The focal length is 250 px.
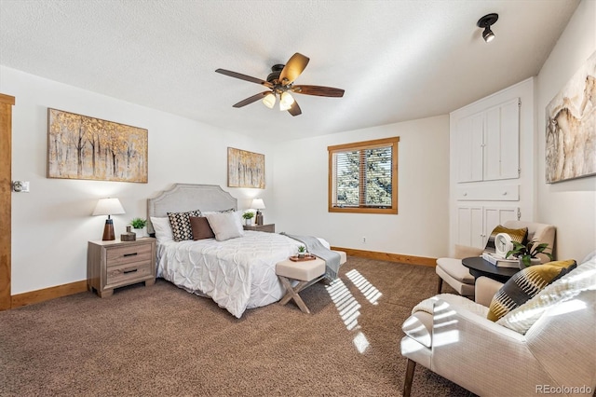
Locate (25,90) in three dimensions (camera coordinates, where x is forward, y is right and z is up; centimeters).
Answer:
(275, -300, 119)

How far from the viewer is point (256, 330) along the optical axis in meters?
2.19

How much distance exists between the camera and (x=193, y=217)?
12.1ft

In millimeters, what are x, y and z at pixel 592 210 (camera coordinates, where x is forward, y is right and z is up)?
(1650, 1950, -77)

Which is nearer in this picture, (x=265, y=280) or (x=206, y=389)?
(x=206, y=389)

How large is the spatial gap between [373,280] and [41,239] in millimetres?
4090

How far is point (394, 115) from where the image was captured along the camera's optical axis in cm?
411

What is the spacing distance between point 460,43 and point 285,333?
294 centimetres

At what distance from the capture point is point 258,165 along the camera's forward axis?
5.70 metres

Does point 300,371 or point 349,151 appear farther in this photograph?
point 349,151

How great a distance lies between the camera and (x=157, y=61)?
98.1 inches

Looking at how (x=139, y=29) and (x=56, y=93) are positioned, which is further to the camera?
(x=56, y=93)

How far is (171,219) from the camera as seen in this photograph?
3650 millimetres

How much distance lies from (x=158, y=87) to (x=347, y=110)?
2.59 metres

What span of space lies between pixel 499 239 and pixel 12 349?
13.3 ft

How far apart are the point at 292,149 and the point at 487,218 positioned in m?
3.92

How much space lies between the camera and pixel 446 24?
195 centimetres

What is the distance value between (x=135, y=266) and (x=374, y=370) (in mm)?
2972

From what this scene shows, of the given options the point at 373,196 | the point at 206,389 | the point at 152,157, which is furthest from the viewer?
the point at 373,196

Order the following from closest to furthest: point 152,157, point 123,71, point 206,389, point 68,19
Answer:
point 206,389
point 68,19
point 123,71
point 152,157

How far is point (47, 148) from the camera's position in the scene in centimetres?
288

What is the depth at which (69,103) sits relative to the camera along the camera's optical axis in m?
3.04

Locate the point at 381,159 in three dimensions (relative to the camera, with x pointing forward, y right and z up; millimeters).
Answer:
(4793, 1601, 742)
